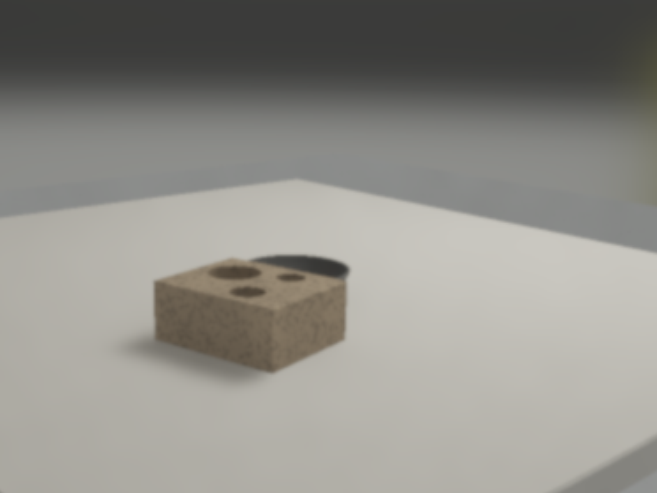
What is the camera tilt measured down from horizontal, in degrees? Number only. 14
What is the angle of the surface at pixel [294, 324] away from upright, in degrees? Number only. 0
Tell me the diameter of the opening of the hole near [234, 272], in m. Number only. 0.048
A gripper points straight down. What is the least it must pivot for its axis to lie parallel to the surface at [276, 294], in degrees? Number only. 90
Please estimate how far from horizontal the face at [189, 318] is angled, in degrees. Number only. 90
